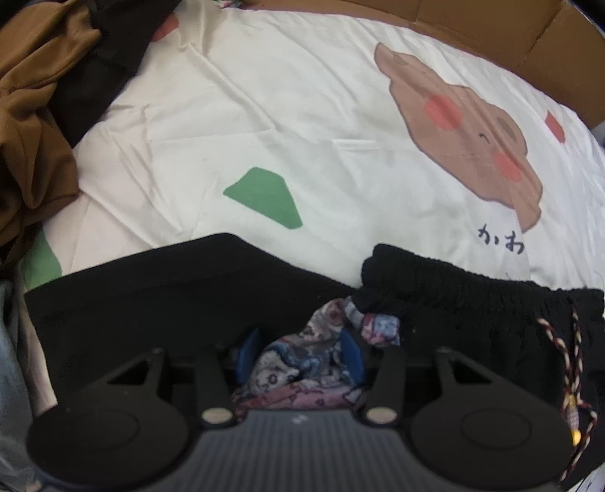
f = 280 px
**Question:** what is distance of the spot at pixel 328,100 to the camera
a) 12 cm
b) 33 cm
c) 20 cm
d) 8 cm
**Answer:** c

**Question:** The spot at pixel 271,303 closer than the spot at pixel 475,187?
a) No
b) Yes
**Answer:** b

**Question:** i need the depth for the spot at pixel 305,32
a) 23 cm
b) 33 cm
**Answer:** a

